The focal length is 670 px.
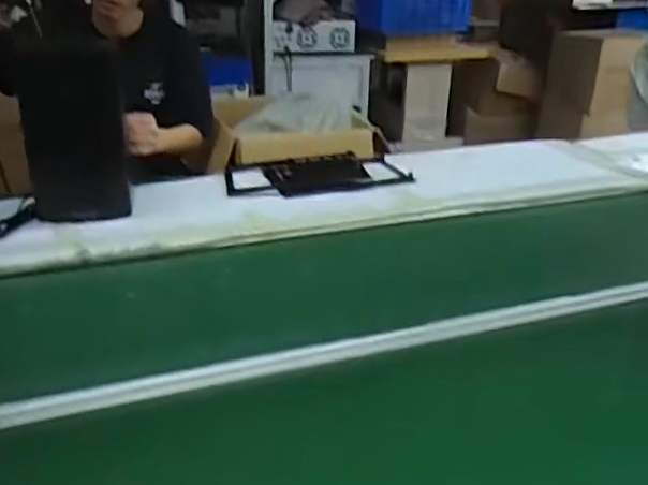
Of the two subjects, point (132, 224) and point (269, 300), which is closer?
point (269, 300)

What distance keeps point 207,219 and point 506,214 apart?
2.174 ft

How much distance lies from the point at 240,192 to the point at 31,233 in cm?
46.7

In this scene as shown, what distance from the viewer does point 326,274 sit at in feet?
4.27

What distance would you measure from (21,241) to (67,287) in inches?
8.26

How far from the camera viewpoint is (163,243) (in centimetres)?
128.6

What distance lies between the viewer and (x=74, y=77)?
4.135 ft

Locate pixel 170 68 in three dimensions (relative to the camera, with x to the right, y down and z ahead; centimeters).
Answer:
(-43.1, -48.8, 187.0)

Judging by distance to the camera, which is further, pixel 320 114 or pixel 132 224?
pixel 320 114

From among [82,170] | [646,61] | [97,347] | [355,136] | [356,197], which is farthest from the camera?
[646,61]

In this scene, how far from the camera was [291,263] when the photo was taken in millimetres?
1316

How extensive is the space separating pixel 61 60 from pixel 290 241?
0.56m

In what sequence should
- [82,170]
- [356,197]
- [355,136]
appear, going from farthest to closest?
[355,136], [356,197], [82,170]

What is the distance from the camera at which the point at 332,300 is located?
1.24m

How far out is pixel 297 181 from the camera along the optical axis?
1.60 meters

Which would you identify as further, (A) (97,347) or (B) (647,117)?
(B) (647,117)

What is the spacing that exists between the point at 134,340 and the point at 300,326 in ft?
0.93

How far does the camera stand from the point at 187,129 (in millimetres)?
1712

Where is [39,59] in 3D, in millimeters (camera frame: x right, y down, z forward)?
(-548, -352, 1285)

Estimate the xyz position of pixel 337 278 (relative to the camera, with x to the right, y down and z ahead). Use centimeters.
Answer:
(2.6, 7.0, 130.0)

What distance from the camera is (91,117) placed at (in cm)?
129.2

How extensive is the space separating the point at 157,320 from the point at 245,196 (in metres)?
0.51

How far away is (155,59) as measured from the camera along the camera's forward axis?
193.4 cm
